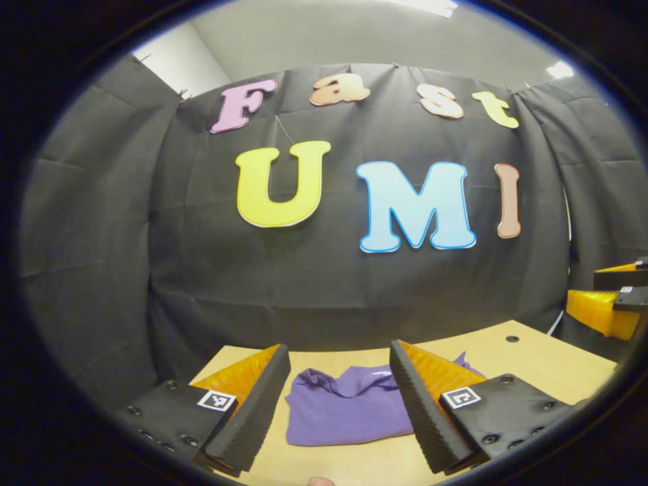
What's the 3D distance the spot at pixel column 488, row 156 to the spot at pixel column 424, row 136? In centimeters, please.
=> approximately 29.1 centimeters
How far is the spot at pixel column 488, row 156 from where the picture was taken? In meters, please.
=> approximately 0.624 meters
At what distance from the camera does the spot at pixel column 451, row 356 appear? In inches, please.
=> approximately 19.8 inches
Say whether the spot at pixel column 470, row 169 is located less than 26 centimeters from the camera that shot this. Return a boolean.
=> false
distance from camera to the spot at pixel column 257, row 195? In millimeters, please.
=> approximately 753 millimeters
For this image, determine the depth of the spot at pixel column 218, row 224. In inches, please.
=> approximately 29.7 inches
